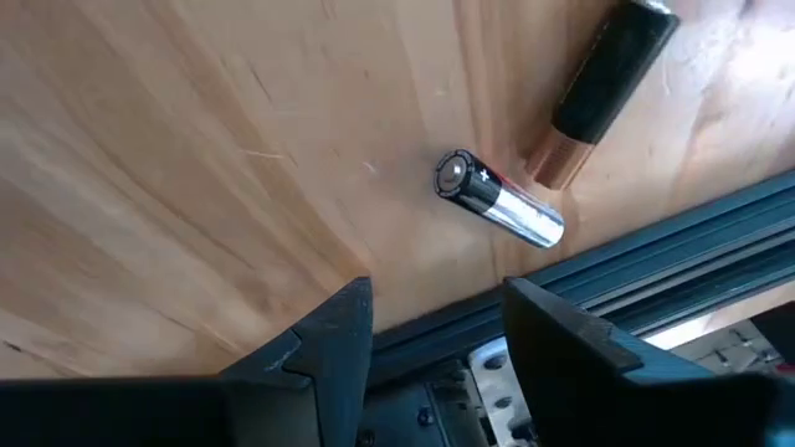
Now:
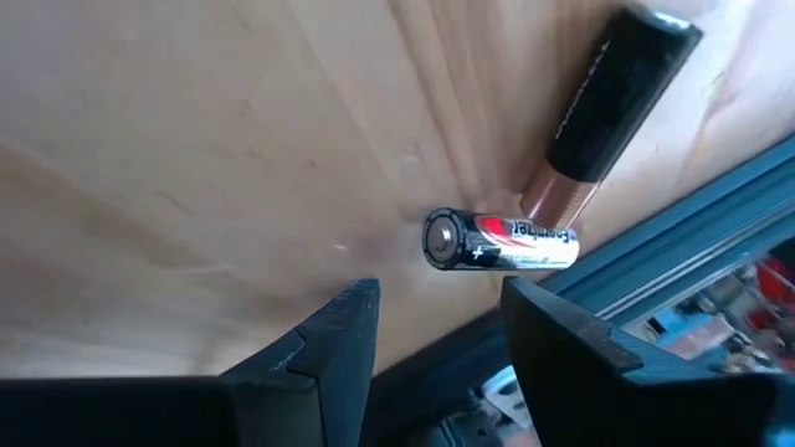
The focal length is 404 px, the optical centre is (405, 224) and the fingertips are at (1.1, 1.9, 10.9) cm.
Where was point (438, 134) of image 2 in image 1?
[464, 72]
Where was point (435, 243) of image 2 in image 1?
[445, 176]
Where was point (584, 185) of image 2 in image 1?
[579, 145]
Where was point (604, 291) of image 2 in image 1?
[592, 284]
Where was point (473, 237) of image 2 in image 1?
[478, 177]
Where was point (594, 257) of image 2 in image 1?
[585, 257]
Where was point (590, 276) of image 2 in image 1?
[580, 271]
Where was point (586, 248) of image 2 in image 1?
[579, 247]
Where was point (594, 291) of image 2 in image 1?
[582, 284]
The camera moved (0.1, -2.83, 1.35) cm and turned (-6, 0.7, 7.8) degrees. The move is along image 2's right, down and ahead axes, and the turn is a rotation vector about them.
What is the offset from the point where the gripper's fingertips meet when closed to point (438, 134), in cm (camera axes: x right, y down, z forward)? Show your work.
Same point in image 1: (464, 72)
Lens distortion: small
Without the rotation = (464, 72) rotated by (6, -0.7, -7.8) degrees = (437, 15)
Parallax in y = 15 - 134 = -119 px
Pixels from centre = 15 - 224 = -209 px
Depth = (focal length · move down - pixels from centre · move ahead) / parallax = (404 · (-2.83) - (-209) · 1.35) / (-119) = (-1143.32 - (-282.15)) / (-119) = -861.17 / (-119) = 7.2 cm
Right of the camera = (x - centre x) · depth / focal length = (438 - 405) · 7.2 / 404 = 0.6 cm
Down from the camera = (y - centre y) · depth / focal length = (134 - 224) · 7.2 / 404 = -1.6 cm
Offset = (right, down, depth) - fingertips = (0.6, -1.6, 7.2) - (1.1, 1.9, 10.9) = (-0.5, -3.5, -3.7) cm
Would the fingertips close on that exact spot? no
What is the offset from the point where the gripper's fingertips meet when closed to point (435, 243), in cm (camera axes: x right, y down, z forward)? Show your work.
Same point in image 1: (445, 176)
Lens distortion: small
Without the rotation = (445, 176) rotated by (6, -0.7, -7.8) degrees = (431, 128)
Parallax in y = 128 - 243 = -115 px
Pixels from centre = 128 - 224 = -96 px
Depth = (focal length · move down - pixels from centre · move ahead) / parallax = (404 · (-2.83) - (-96) · 1.35) / (-115) = (-1143.32 - (-129.6)) / (-115) = -1013.72 / (-115) = 8.8 cm
Right of the camera = (x - centre x) · depth / focal length = (435 - 405) · 8.8 / 404 = 0.7 cm
Down from the camera = (y - centre y) · depth / focal length = (243 - 224) · 8.8 / 404 = 0.4 cm
Offset = (right, down, depth) - fingertips = (0.7, 0.4, 8.8) - (1.1, 1.9, 10.9) = (-0.4, -1.5, -2.1) cm
Would the fingertips close on that exact spot? no
